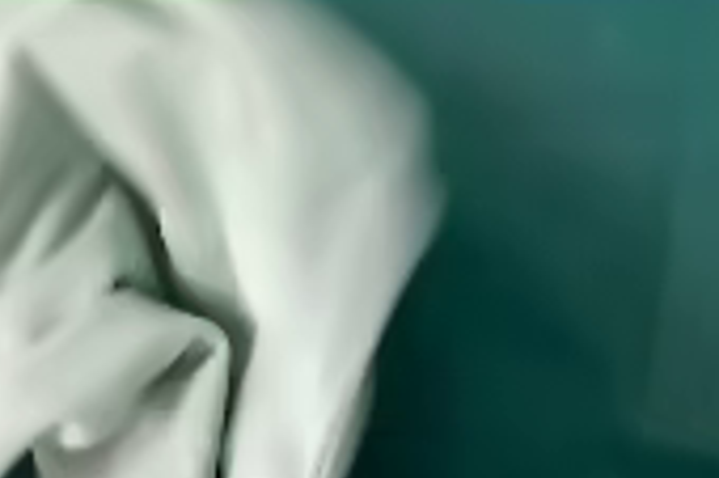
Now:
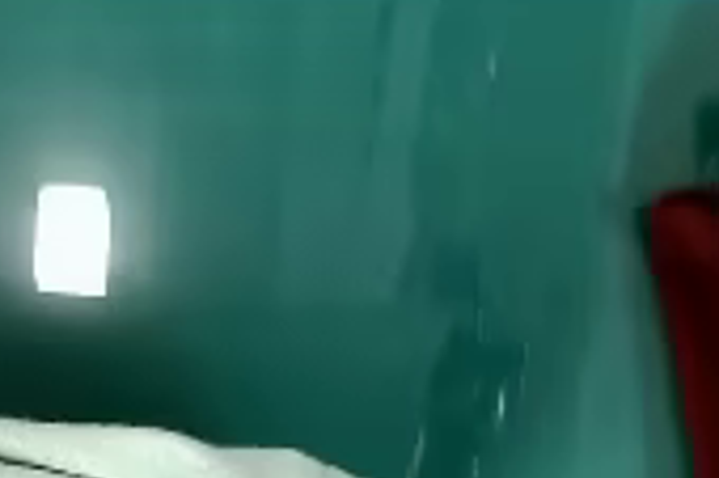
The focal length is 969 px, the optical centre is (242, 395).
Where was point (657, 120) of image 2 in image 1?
out of view
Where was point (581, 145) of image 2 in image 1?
out of view
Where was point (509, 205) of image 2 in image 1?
out of view
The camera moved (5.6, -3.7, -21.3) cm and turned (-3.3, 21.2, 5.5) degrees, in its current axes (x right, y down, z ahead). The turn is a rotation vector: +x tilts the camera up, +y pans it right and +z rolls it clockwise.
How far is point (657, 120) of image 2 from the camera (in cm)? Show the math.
Match in image 1: out of view, so can't triangulate
Estimated depth: about 38.6 cm
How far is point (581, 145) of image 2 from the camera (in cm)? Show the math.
Match in image 1: out of view, so can't triangulate
Estimated depth: about 38.7 cm
